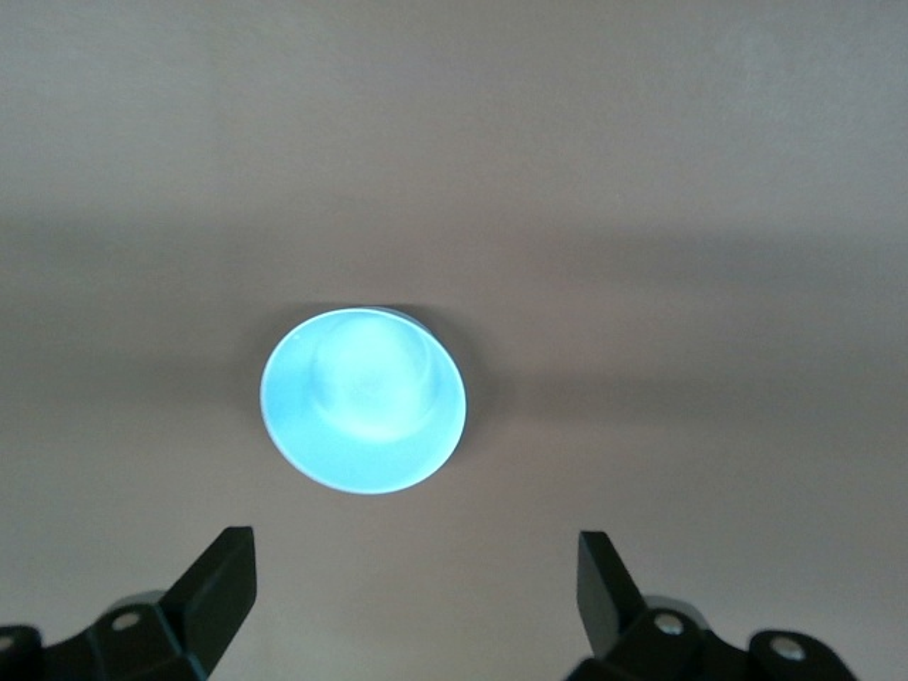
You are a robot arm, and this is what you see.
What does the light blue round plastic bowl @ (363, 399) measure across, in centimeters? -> 12.0
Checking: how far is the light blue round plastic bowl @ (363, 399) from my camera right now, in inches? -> 14.5
